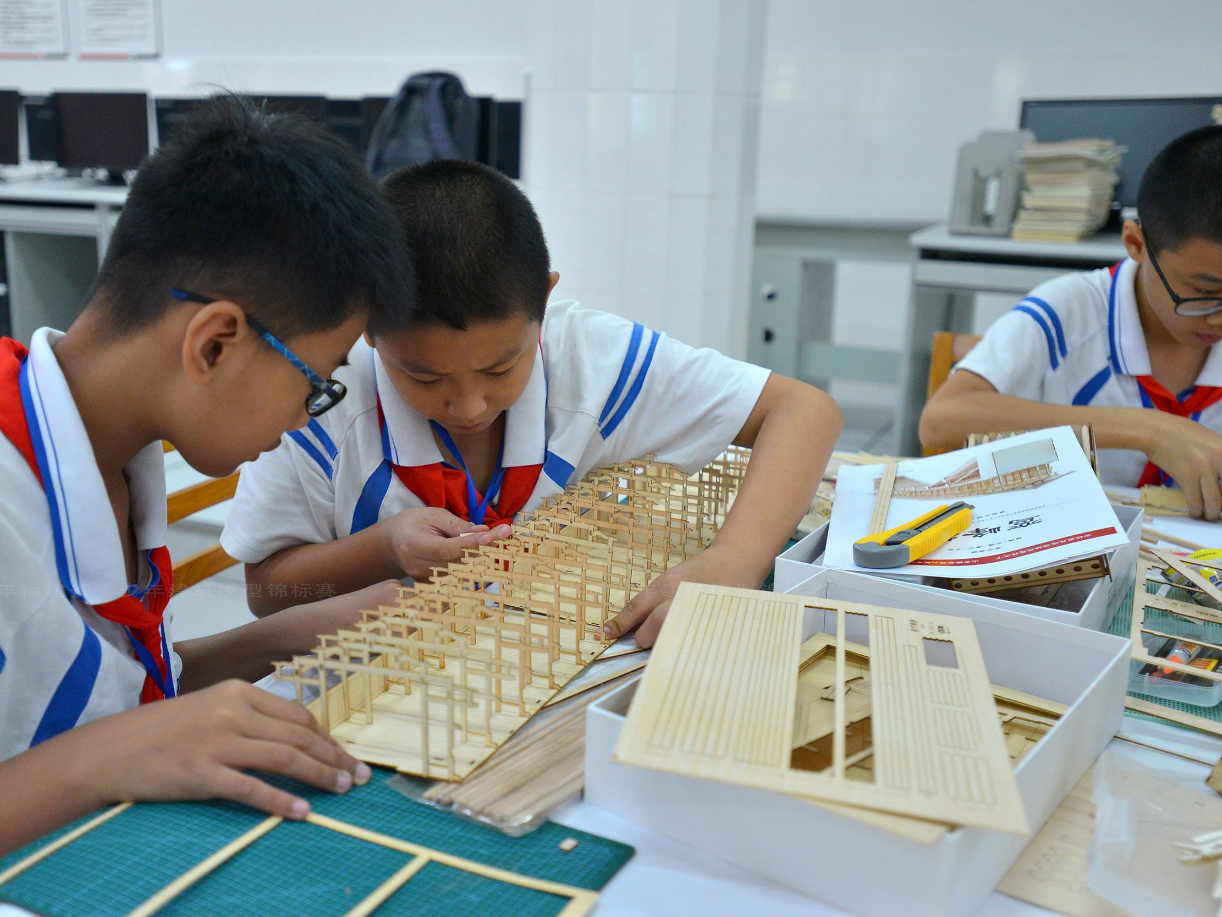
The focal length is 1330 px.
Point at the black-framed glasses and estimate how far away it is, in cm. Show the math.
Pixel: (318, 385)
Opposite edges: (168, 290), (338, 402)
Apparent size = sqrt((338 - 168)**2 + (402 - 290)**2) = 204 px
Actual size ~ 14.8 cm
Depth = focal length * actual size / apparent size = 1330 * 14.8 / 204 = 96.5 cm
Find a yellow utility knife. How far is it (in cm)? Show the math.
Pixel: (913, 538)
Opposite edges: (855, 563), (972, 511)
Apparent size = sqrt((972 - 855)**2 + (563 - 511)**2) = 128 px
Actual size ~ 9.8 cm
Depth = focal length * actual size / apparent size = 1330 * 9.8 / 128 = 101.8 cm
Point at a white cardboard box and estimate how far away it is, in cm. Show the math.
Pixel: (1085, 616)
Opposite edges: (774, 569), (1132, 580)
Apparent size = sqrt((1132 - 774)**2 + (580 - 569)**2) = 358 px
Actual size ~ 27.1 cm
Depth = focal length * actual size / apparent size = 1330 * 27.1 / 358 = 100.7 cm
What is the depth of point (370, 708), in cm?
86.9
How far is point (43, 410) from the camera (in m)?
0.916
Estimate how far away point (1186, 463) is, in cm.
137.7
